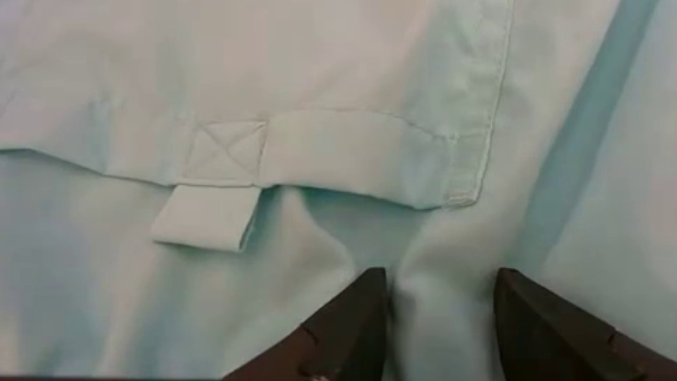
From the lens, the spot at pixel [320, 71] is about 133 millimeters away.
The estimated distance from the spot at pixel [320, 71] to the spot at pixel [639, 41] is 84 millimeters.
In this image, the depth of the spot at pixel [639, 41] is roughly 109 millimeters.
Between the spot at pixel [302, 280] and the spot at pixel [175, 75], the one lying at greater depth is the spot at pixel [175, 75].
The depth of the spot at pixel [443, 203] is 110 millimeters.
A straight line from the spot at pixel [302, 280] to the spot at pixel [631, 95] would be 95 millimeters long.
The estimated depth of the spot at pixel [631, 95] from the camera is 106 millimeters.
